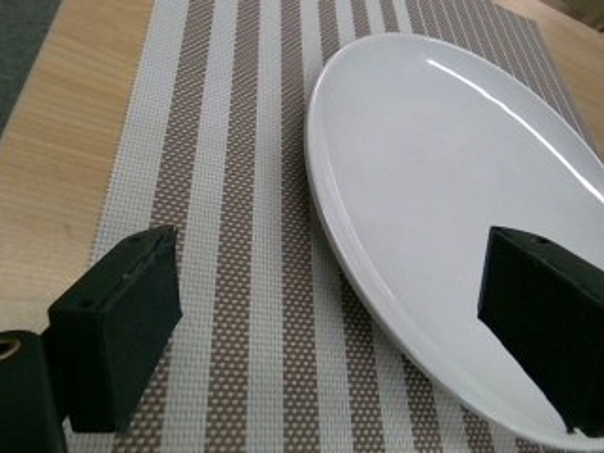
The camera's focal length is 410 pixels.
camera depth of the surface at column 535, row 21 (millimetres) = 363
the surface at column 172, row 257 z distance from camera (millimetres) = 89
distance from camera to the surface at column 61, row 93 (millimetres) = 137
